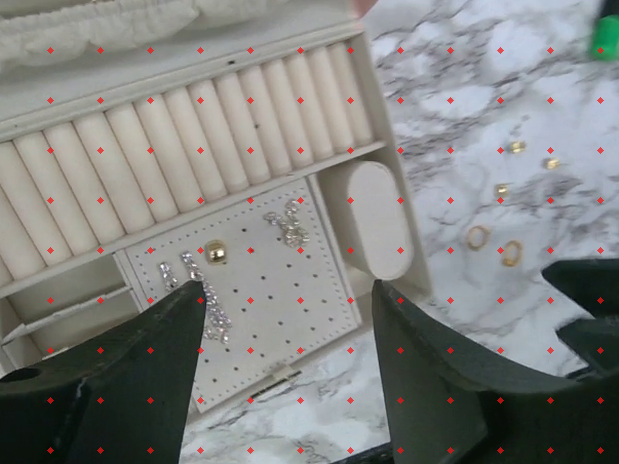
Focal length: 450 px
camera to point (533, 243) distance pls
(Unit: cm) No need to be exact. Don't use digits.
Forty-three centimetres.
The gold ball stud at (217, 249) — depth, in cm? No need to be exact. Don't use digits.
Twenty-three centimetres.
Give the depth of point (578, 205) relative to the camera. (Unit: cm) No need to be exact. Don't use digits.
Forty-four centimetres.
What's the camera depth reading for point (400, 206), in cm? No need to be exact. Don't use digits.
Twenty-six centimetres.
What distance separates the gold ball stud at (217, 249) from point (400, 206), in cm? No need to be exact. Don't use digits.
Eleven centimetres.
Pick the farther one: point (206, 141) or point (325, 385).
Point (325, 385).
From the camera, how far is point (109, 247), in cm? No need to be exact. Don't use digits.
Twenty-one centimetres.
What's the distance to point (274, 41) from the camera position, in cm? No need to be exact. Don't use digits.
Twenty-two centimetres.
